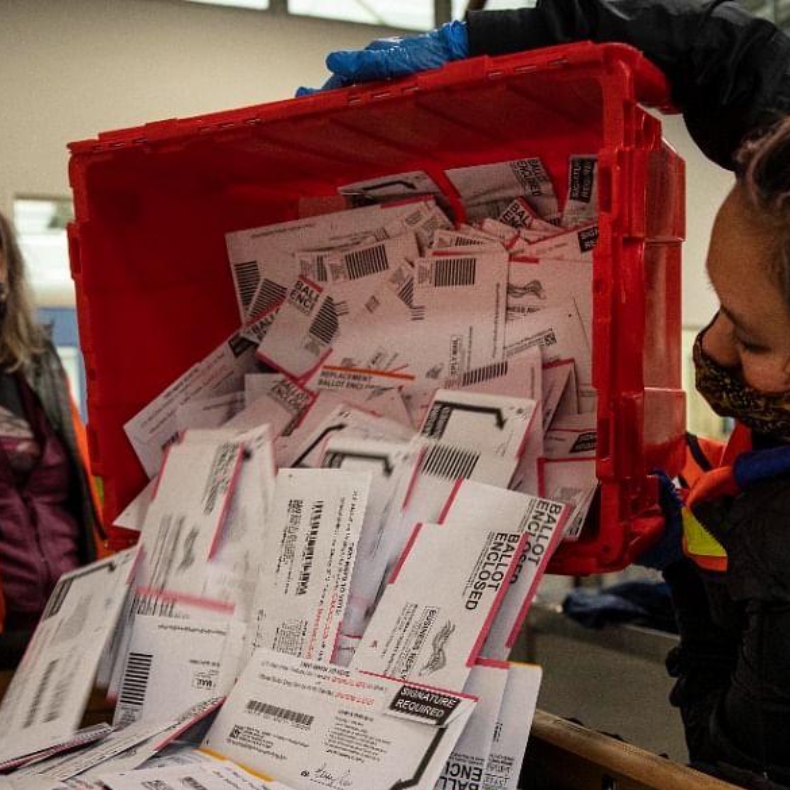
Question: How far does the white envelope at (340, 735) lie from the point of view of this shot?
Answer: 95.1cm.

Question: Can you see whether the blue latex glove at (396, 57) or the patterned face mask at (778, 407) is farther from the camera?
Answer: The blue latex glove.

